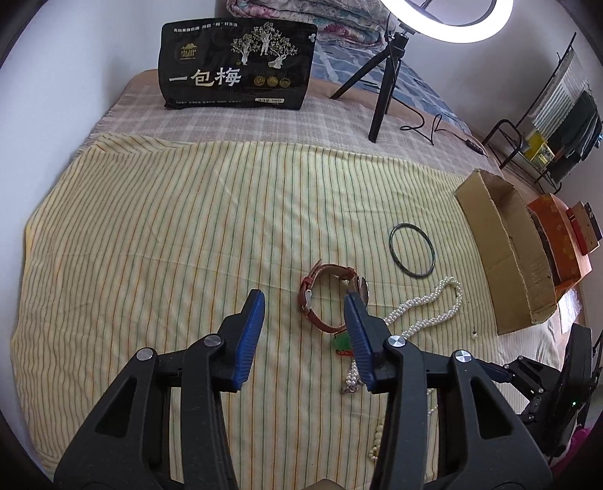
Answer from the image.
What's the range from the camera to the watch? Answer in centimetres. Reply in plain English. I'd say 20.2 centimetres.
